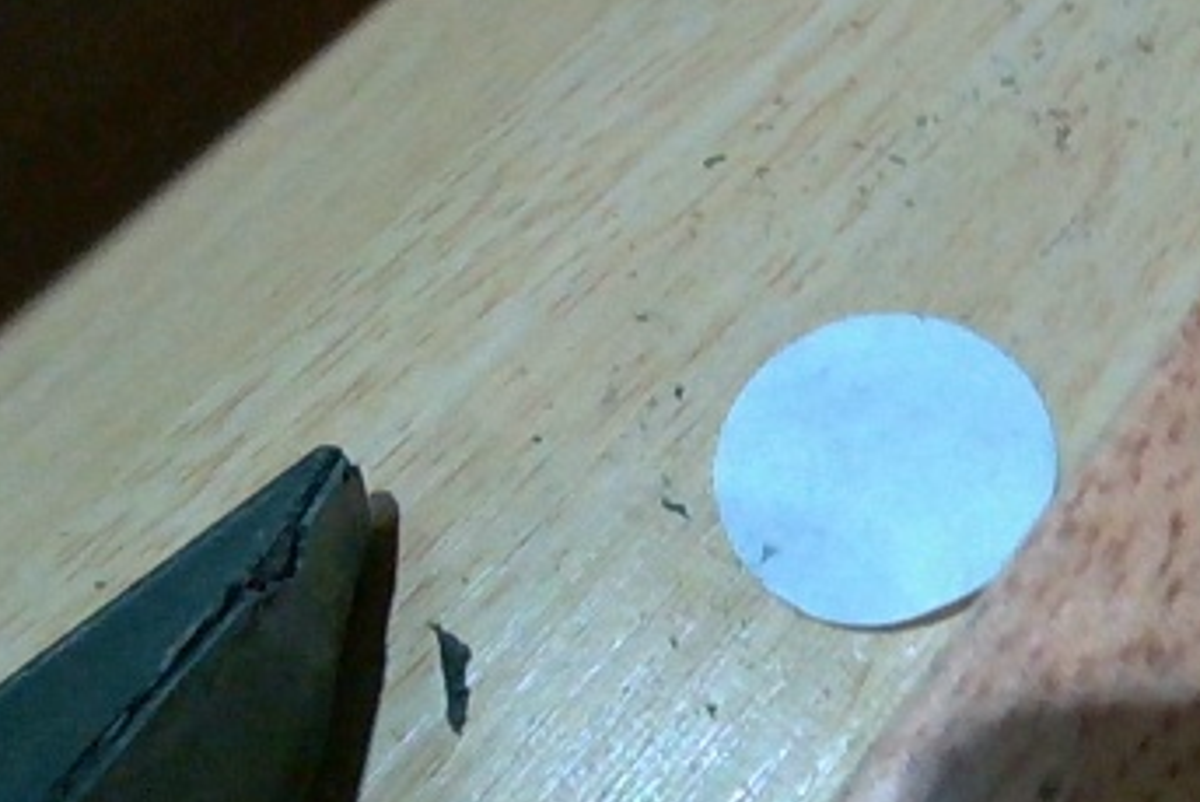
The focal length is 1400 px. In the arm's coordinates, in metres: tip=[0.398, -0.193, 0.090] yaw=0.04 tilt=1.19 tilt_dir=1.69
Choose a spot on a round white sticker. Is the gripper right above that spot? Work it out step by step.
Round white sticker: at (883, 471)
Where the gripper would land: (925, 527)
Offset right in the picture ~ -0.003 m
Offset up in the picture ~ 0.003 m
Picture right, in the arm's axes = (cos(yaw), sin(yaw)) = (cos(0.04), sin(0.04)) = (0.999, 0.040)
Picture up, in the arm's axes = (-sin(yaw), cos(yaw)) = (-0.040, 0.999)
Move = offset right * picture right + offset up * picture up = -0.003 * (0.999, 0.040) + 0.003 * (-0.040, 0.999) = (-0.003, 0.003) m
New position = tip + move = (0.398, -0.193) + (-0.003, 0.003) = (0.395, -0.190) m
Length of the move = sqrt((-0.003)**2 + 0.003**2) = 0.004 m
Lined up (within 0.02 m)? 0.004 < 0.02, so yes
